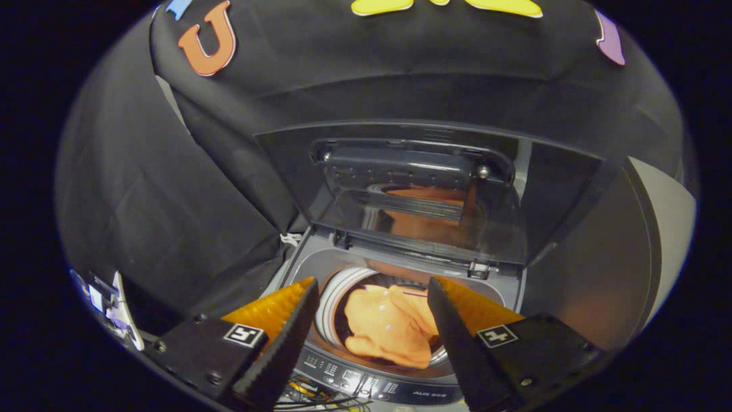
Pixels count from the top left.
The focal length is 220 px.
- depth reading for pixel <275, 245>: 1.208 meters
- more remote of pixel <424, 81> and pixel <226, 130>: pixel <226, 130>
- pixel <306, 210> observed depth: 0.329 meters
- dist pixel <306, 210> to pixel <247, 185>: 0.730 meters
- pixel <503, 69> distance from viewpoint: 0.275 meters
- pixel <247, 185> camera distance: 0.889 meters
